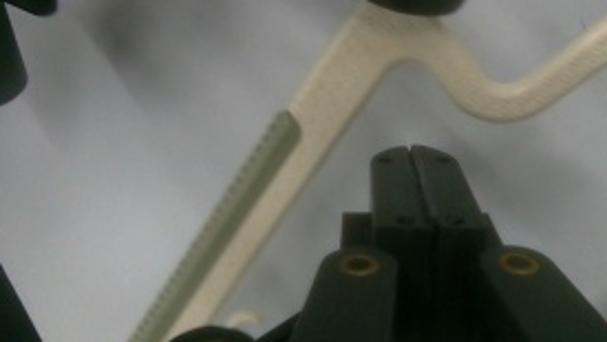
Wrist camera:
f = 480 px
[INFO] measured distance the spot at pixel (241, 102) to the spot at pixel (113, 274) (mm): 73
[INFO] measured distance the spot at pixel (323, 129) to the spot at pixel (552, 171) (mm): 55
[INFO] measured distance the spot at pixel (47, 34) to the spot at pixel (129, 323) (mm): 111
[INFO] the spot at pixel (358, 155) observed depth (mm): 126
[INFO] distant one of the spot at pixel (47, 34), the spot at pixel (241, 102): spot at pixel (47, 34)
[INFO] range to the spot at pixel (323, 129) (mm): 92
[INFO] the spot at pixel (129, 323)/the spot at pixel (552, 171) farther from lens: spot at pixel (129, 323)
